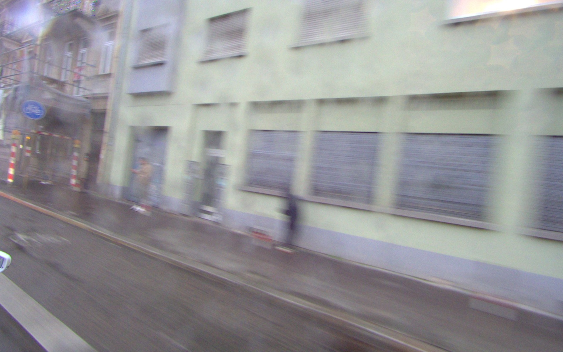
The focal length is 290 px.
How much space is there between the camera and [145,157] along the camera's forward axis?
1088 cm

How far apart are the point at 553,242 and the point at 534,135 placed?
173cm

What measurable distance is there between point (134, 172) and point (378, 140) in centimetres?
755

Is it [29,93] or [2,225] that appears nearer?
[29,93]

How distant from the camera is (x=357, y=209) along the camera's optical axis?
636cm

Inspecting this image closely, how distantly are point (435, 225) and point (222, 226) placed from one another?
17.8 feet

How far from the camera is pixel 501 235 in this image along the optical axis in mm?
5073

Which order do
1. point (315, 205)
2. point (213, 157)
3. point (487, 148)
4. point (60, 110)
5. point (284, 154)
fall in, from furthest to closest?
point (60, 110) → point (213, 157) → point (284, 154) → point (315, 205) → point (487, 148)

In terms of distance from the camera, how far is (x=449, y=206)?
224 inches

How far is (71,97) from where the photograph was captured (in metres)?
12.0

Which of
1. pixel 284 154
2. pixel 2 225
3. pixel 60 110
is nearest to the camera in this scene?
pixel 284 154

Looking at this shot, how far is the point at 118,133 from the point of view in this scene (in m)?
11.5

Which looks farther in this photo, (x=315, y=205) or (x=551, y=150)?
(x=315, y=205)

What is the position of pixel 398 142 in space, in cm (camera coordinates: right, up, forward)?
(245, 85, 614)

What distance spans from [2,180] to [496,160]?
15.5 m

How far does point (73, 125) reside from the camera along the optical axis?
41.1 ft

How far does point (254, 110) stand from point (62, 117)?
7091 mm

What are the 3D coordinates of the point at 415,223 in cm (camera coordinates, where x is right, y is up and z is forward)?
(264, -76, 576)

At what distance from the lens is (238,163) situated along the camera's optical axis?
26.9 feet

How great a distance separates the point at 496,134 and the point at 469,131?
0.44 m

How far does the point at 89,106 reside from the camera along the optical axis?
12.4m

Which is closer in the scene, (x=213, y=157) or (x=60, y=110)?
(x=213, y=157)

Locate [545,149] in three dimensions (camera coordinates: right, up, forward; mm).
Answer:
(4532, 572, 4994)
